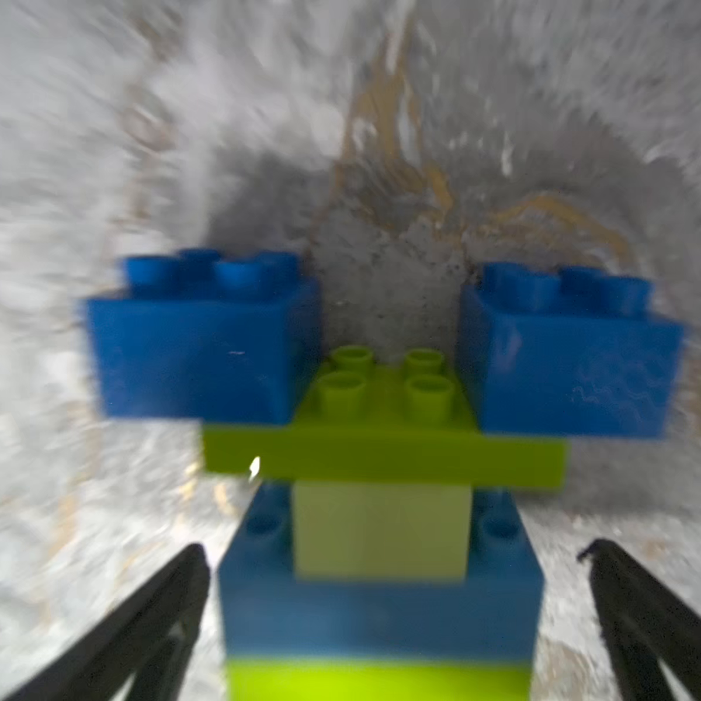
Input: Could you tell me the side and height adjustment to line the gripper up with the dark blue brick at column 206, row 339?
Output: Left: 32 millimetres and up: 60 millimetres.
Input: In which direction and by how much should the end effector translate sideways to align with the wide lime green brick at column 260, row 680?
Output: Left: 28 millimetres.
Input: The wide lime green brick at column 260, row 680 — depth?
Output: Approx. 76 millimetres.
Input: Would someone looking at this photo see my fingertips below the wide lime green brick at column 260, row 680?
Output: No.
